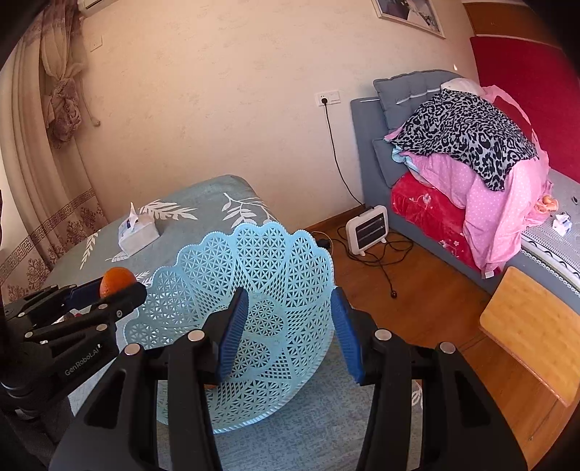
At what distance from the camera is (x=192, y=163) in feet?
3.644

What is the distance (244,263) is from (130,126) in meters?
1.198

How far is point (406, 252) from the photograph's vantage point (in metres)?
1.222

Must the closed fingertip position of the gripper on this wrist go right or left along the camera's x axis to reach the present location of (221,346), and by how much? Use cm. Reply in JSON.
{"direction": "left", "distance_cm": 2.5}

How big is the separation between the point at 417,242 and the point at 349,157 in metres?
0.730

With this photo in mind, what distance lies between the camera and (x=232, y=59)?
0.920 metres

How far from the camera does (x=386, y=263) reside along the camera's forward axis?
1207mm

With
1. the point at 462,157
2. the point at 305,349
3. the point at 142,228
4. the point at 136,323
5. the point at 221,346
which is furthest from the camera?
the point at 462,157

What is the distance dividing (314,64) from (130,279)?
148.1cm

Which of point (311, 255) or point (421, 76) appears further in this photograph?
point (421, 76)

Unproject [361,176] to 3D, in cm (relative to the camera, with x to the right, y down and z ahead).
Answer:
(53.9, -44.1, 151.7)

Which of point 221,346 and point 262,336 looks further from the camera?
point 262,336

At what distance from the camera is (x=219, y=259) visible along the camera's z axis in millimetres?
259

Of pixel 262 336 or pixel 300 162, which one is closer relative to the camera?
pixel 262 336

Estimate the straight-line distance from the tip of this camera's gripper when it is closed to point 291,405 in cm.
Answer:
8.6

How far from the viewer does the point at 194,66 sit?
0.868m

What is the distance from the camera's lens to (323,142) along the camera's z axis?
133.0 cm

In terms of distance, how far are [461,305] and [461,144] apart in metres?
0.774

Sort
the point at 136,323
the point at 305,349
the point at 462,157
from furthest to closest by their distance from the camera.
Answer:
the point at 462,157
the point at 136,323
the point at 305,349

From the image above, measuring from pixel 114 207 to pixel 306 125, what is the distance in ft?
4.163

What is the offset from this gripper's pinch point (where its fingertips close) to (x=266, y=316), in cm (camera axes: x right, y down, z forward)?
(-2.1, 4.0, 7.9)

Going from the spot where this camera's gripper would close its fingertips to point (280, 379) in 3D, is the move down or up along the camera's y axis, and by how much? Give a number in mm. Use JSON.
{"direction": "down", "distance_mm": 69}

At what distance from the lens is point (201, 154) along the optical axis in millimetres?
1110

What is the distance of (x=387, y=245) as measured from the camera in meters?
1.320

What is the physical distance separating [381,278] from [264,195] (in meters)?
0.841

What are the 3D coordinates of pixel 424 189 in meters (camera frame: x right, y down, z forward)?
(0.762, -0.267, 1.051)

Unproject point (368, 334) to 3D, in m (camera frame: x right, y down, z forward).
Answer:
(0.032, 0.038, 0.078)
